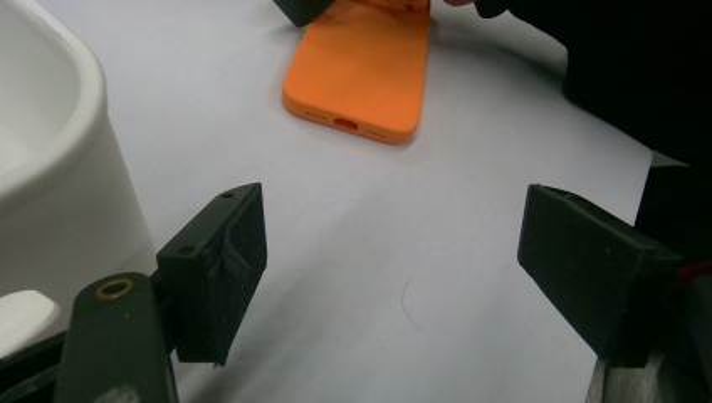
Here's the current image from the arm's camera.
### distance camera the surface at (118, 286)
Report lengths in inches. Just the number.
2.5

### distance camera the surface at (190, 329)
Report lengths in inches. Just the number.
2.6

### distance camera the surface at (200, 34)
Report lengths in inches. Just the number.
8.1

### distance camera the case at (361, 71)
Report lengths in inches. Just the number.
8.0

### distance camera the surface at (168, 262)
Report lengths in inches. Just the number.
2.4

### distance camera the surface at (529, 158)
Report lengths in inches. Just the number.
8.4

